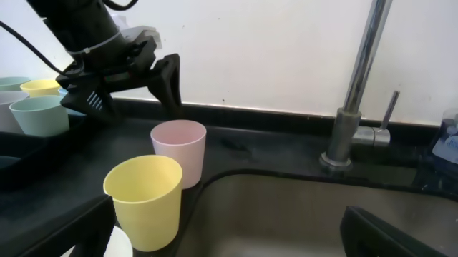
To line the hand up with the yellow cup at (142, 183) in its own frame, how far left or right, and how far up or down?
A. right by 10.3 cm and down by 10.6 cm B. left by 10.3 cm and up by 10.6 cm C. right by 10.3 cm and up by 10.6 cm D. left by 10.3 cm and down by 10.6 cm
D
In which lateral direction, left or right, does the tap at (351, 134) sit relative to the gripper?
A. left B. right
B
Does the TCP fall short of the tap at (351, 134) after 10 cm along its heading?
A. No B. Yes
B
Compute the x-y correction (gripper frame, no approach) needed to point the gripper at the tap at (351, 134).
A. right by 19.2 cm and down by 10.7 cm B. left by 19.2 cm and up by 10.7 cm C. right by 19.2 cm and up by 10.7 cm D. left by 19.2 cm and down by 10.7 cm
A
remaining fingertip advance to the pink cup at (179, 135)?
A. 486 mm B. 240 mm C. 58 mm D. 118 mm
B
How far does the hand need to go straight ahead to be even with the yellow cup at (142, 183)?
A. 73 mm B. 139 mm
B
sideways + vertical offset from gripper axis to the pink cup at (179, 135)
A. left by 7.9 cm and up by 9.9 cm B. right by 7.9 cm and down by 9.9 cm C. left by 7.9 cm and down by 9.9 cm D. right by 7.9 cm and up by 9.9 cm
C
